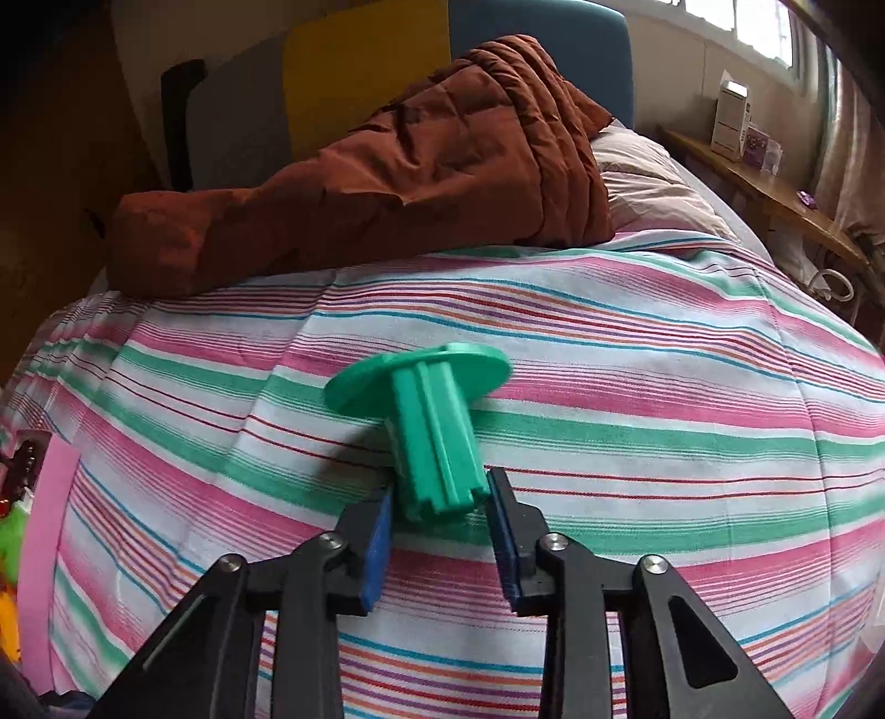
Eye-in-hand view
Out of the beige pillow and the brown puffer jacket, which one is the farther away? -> The beige pillow.
